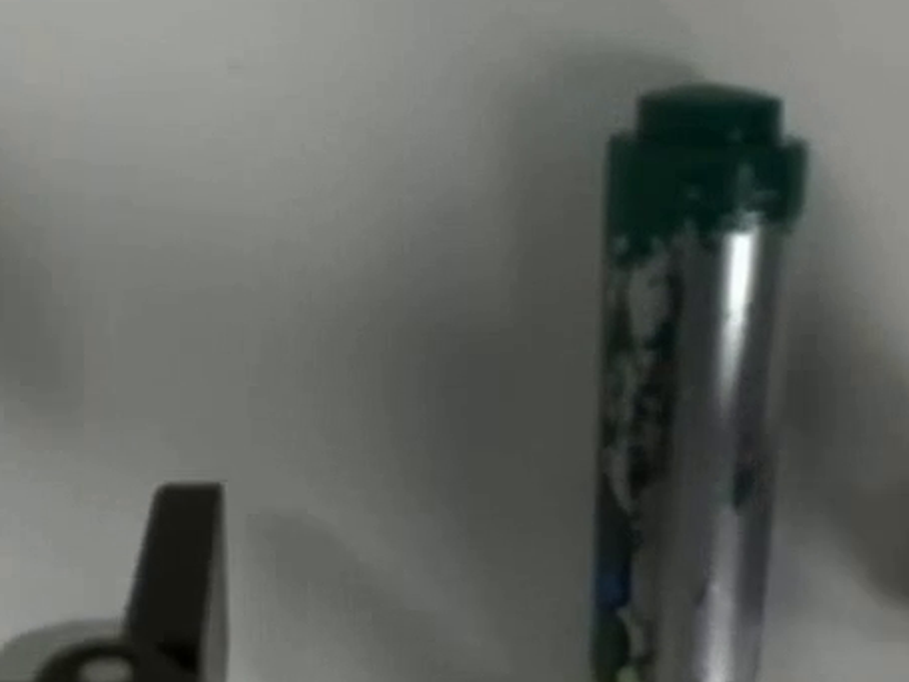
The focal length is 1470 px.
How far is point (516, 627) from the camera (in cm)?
17.5
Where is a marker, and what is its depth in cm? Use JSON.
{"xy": [702, 197], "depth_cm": 14.2}
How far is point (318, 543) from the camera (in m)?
0.17
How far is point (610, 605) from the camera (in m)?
0.16
